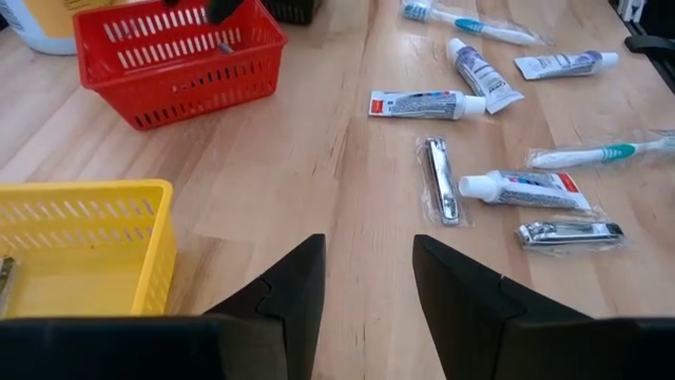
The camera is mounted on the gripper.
Check if the spot at pixel 569,73 is closer to camera than the yellow bin at 78,248. No.
How far off is the spot at pixel 509,65 from whoever took this picture? Round it. 0.37 m.
How far is it from the spot at pixel 104,122 over to the yellow bin at 78,248? Round it. 0.13 m.
Range to the spot at pixel 369,269? Round it. 0.22 m.
Depth order question: does the spot at pixel 49,193 come after the spot at pixel 42,252 going away from the camera? No.
What distance separates the spot at pixel 104,122 from the camera? Round it. 0.29 m.
how about the spot at pixel 119,105, is it farther than 0.1 m from the camera Yes.
